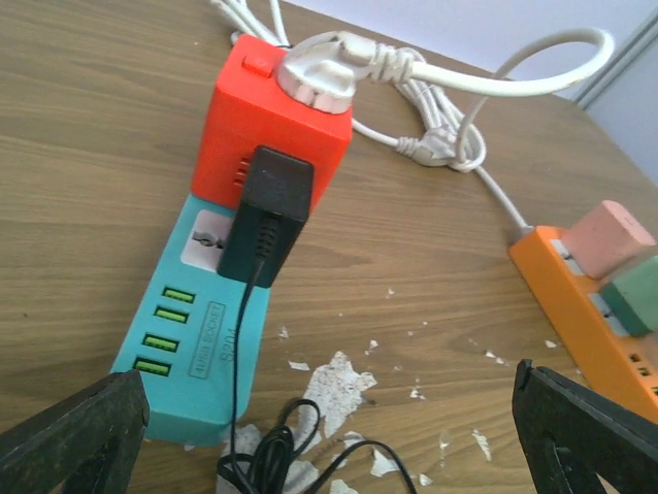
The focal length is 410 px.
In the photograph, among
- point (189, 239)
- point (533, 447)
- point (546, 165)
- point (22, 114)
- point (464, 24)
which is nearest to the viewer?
point (533, 447)

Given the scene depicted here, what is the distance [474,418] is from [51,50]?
1.145 feet

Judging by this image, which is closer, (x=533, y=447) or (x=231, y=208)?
(x=533, y=447)

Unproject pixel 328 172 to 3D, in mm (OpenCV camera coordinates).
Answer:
(0, -32, 176)

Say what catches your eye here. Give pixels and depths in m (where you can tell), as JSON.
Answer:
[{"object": "teal power strip", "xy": [179, 340], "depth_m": 0.147}, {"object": "coiled black cord", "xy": [257, 454]}, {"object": "red cube adapter", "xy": [272, 124], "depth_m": 0.161}, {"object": "black plug", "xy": [267, 211], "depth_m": 0.142}, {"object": "white round plug", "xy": [321, 72], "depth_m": 0.167}]

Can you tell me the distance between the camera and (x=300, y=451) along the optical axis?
6.79 inches

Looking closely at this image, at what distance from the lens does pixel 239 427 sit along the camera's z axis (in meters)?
0.17

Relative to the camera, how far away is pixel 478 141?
397 mm

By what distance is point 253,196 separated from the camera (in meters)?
0.14

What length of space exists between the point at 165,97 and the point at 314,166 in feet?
0.56

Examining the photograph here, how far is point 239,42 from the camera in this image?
182mm

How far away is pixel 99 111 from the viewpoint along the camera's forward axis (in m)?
0.25

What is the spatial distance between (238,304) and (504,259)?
241mm

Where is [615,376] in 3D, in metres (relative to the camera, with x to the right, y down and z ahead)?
(0.187, 0.085, 0.261)

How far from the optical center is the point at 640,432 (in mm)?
63

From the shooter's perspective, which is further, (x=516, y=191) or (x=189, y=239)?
(x=516, y=191)

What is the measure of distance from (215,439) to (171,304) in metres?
0.05

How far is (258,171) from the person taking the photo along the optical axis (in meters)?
0.15
